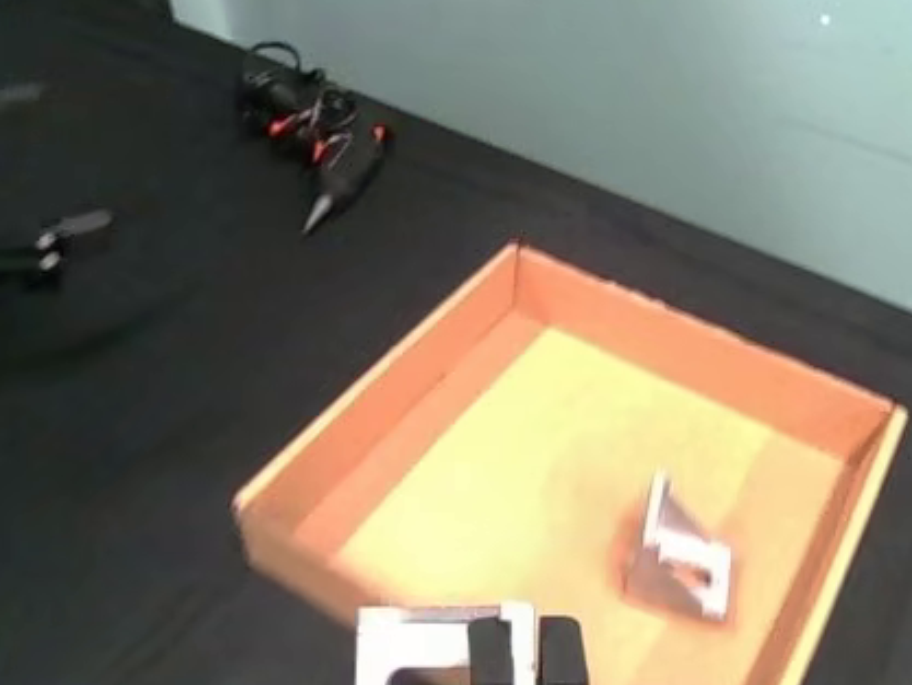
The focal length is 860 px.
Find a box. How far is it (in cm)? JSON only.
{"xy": [475, 475], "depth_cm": 38.2}
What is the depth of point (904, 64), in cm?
66.3
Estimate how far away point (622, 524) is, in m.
0.366
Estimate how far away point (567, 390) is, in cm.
42.4
